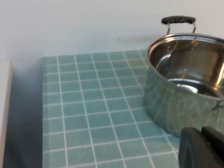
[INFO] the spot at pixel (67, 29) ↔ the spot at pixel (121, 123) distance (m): 0.287
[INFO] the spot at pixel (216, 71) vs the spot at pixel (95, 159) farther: spot at pixel (216, 71)
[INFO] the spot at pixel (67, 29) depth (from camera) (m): 0.592
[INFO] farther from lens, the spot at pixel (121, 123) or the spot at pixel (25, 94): spot at pixel (25, 94)
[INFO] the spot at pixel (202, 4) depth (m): 0.641
